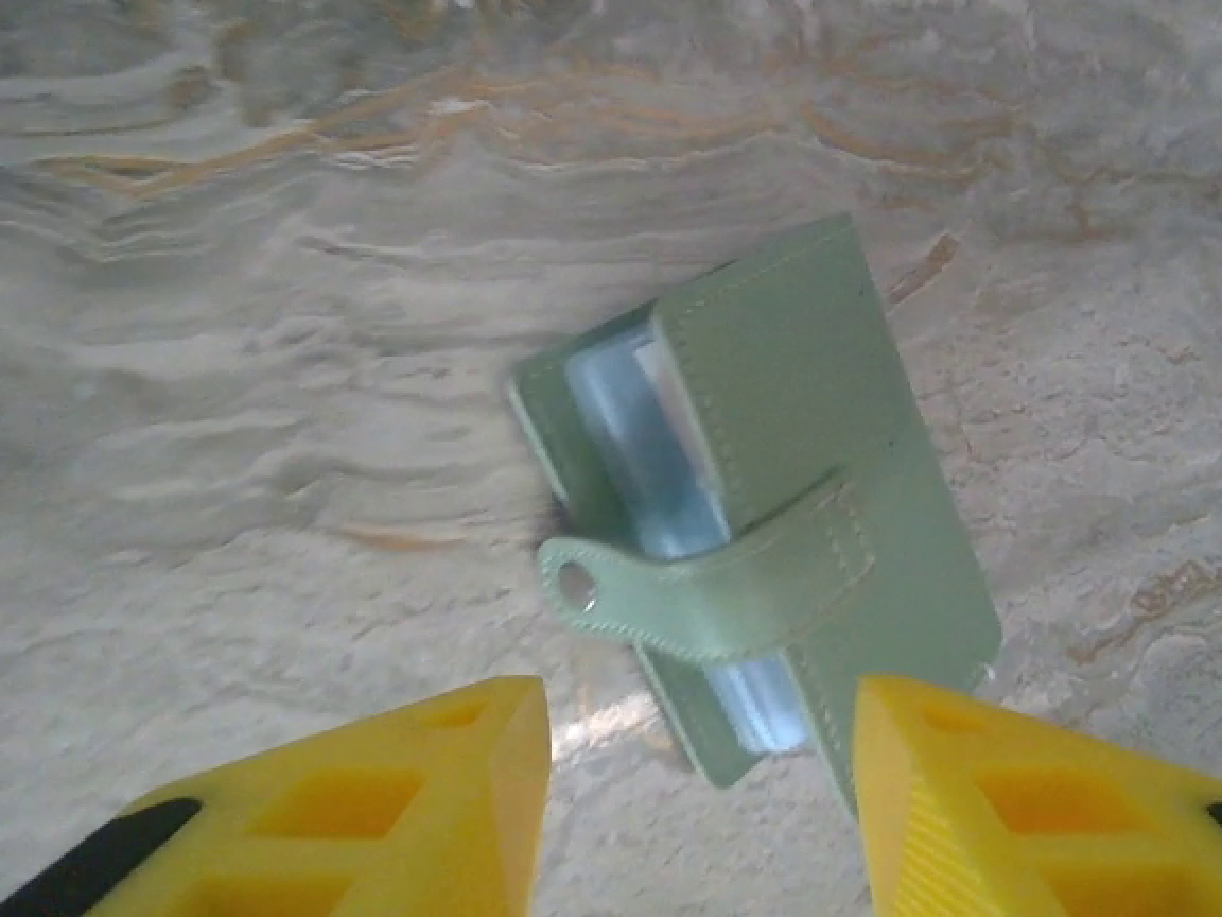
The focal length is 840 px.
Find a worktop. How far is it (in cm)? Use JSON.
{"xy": [257, 321], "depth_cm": 15.4}
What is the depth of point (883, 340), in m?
0.171
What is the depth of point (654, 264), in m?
0.181
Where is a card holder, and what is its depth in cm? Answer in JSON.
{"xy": [817, 387], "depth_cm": 15.2}
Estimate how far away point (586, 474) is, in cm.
17.4
